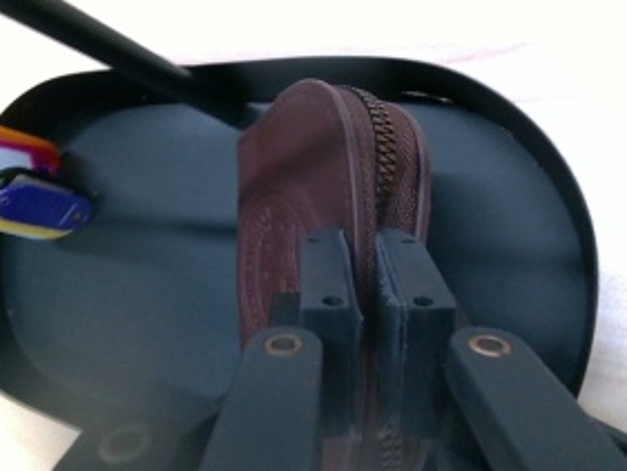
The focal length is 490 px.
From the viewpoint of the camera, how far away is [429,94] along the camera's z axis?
0.175 metres

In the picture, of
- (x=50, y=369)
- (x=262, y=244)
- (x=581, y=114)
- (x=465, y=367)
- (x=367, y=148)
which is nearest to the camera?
(x=465, y=367)

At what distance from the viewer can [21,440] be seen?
0.251 meters

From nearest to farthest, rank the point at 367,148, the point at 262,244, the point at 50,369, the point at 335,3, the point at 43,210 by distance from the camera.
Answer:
the point at 367,148 → the point at 262,244 → the point at 335,3 → the point at 43,210 → the point at 50,369

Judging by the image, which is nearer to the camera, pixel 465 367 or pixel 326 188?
pixel 465 367

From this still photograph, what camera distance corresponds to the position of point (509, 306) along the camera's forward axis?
0.518ft

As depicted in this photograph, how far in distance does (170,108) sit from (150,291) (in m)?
0.088

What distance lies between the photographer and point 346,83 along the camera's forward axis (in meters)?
0.180

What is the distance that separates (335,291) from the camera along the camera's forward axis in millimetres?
79

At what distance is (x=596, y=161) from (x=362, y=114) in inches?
3.65

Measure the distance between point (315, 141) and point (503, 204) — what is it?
0.264ft

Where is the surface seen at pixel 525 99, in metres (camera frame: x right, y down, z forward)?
(0.073, -0.047, 0.166)

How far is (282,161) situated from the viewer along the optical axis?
128 mm

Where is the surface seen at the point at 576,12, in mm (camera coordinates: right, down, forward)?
(89, -75, 162)

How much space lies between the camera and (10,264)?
272 millimetres

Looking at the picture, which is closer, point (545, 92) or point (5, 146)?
point (545, 92)

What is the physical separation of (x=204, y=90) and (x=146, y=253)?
0.084 meters

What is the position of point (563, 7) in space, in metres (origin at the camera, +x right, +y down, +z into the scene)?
(0.085, -0.078, 0.164)

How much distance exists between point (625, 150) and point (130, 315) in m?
0.211

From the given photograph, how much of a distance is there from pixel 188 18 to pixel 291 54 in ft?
0.220

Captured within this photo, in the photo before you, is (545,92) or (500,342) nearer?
(500,342)

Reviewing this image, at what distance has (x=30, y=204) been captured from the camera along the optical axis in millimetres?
219

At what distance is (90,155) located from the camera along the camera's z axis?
0.256 meters
